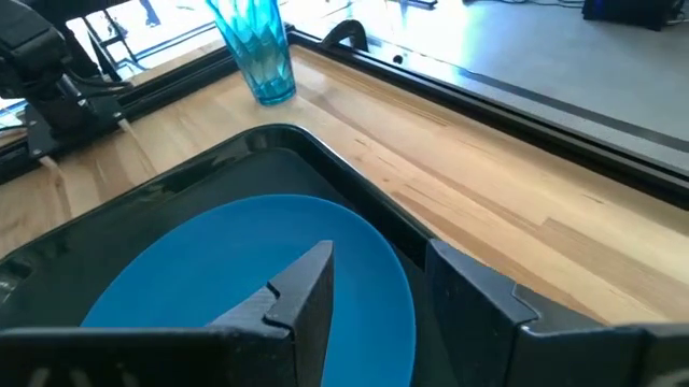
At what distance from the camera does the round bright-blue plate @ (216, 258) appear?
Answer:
30.3 centimetres
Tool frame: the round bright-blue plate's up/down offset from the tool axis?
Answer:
down 10.3 centimetres
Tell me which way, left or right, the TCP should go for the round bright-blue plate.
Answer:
left
